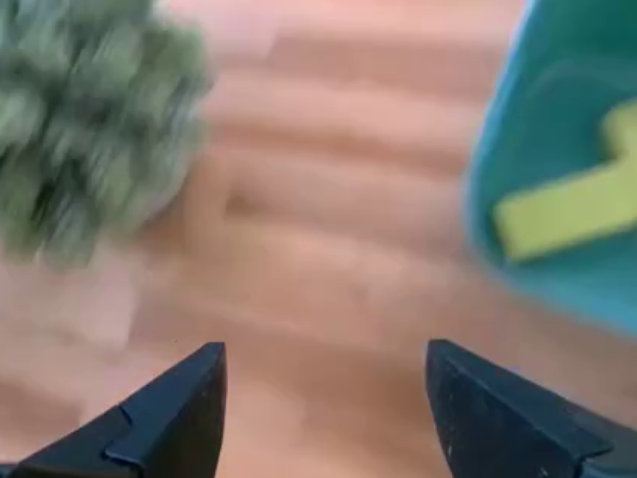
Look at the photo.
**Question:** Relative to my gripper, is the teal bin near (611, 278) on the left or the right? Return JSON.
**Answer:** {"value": "right"}

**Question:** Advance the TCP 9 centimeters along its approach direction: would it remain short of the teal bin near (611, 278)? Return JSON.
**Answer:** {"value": true}

